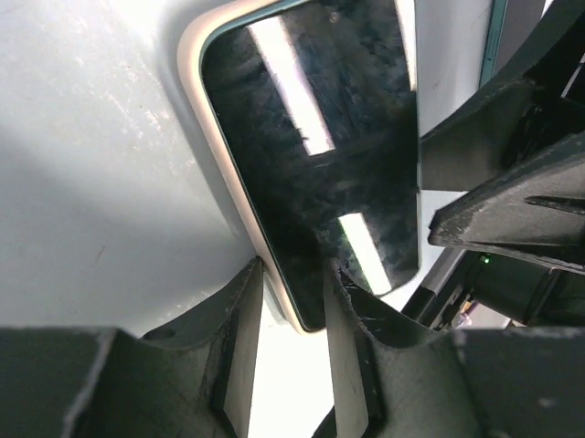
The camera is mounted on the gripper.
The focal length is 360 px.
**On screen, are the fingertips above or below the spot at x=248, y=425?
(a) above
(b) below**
(a)

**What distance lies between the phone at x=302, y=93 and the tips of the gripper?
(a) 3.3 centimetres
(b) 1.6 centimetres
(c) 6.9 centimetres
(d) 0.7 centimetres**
(c)

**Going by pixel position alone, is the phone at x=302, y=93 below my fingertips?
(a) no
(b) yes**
(a)

